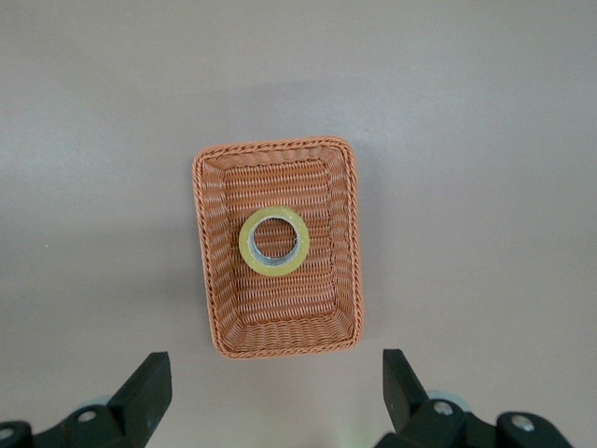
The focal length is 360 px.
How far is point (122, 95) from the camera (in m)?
0.580
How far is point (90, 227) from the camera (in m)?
0.613
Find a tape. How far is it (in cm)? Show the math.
Position in the image: (268, 266)
Endpoints: (239, 241), (309, 241)
Span in pixels = 309 − 239 = 70 px
Real span ≈ 11.0 cm
Depth = focal length × real span ÷ span in pixels = 360 × 11.0 ÷ 70 = 56.6 cm
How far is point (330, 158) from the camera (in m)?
0.568
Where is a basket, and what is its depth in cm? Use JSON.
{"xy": [305, 310], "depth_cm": 63.9}
